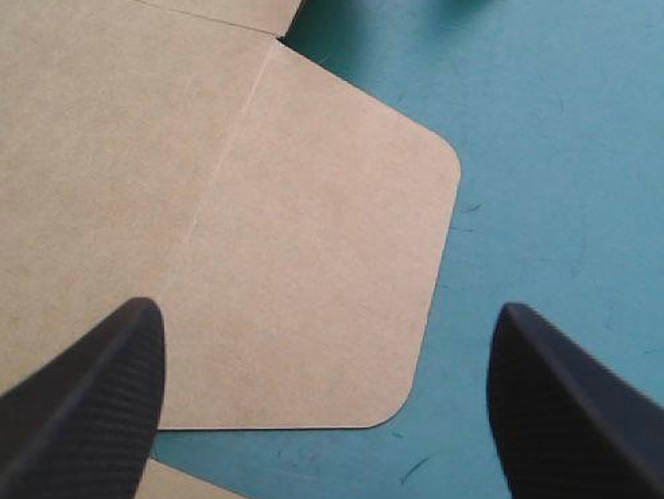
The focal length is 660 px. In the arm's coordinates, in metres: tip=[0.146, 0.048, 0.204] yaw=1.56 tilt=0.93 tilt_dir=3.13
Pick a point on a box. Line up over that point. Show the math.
Box: at (309, 271)
Spot straight below the gripper: (315, 465)
Gap right in the picture ≈ -0.004 m
Gap up in the picture ≈ 0.069 m
Picture right, in the arm's axes = (cos(yaw), sin(yaw)) = (cos(1.56), sin(1.56)) = (0.011, 1.000)
Picture up, in the arm's axes = (-sin(yaw), cos(yaw)) = (-1.000, 0.011)
Move = gap right * picture right + gap up * picture up = -0.004 * (0.011, 1.000) + 0.069 * (-1.000, 0.011) = (-0.069, -0.003) m
Goal = tip + move = (0.146, 0.048) + (-0.069, -0.003) = (0.077, 0.045) m
Distance to move = sqrt((-0.069)^2 + (-0.003)^2) = 0.069 m
Already lined up (within 0.02 m)? 0.069 >= 0.02, so no
